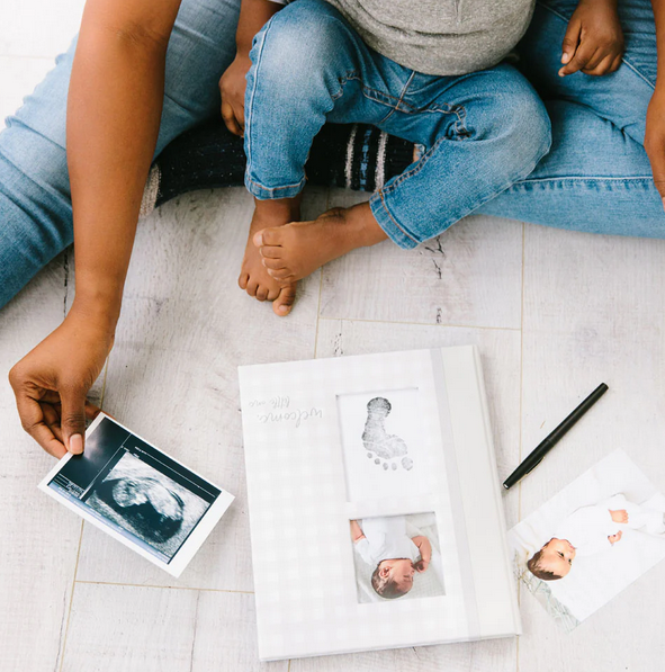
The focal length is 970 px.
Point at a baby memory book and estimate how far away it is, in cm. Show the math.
Location: (375, 503)
Endpoints: (350, 357), (397, 645)
Size in pixels = √((397 - 350)² + (645 - 357)²) = 292 px
Actual size ≈ 27.4 cm
Distance from the camera = focal length · actual size / size in pixels = 970 · 27.4 / 292 = 91.0 cm
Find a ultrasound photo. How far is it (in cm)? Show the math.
Location: (138, 495)
Endpoints: (66, 457), (206, 534)
Size in pixels = √((206 - 66)² + (534 - 457)²) = 160 px
Actual size ≈ 14.9 cm
Distance from the camera = focal length · actual size / size in pixels = 970 · 14.9 / 160 = 90.3 cm
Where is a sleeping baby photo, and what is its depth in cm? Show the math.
Location: (396, 557)
Endpoints: (353, 547), (440, 567)
Size in pixels = √((440 - 353)² + (567 - 547)²) = 89 px
Actual size ≈ 8.3 cm
Distance from the camera = focal length · actual size / size in pixels = 970 · 8.3 / 89 = 90.5 cm
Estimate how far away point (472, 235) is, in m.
0.977
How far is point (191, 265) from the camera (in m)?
0.971
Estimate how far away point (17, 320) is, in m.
0.957
